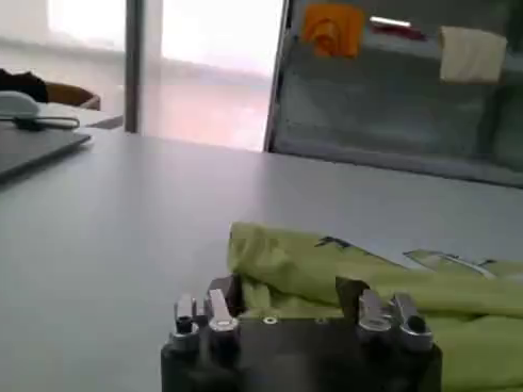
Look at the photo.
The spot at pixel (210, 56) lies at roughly 166 centimeters from the camera.
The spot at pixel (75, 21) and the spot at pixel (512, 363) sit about 203 centimeters from each other.
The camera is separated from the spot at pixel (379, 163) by 118 centimeters.
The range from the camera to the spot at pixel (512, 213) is 49 centimeters.
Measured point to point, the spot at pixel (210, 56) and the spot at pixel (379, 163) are 97 centimeters apart.
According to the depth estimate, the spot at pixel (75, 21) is 168 centimeters from the camera.
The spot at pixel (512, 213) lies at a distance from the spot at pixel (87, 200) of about 55 centimeters.
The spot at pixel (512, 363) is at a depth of 18 centimeters.
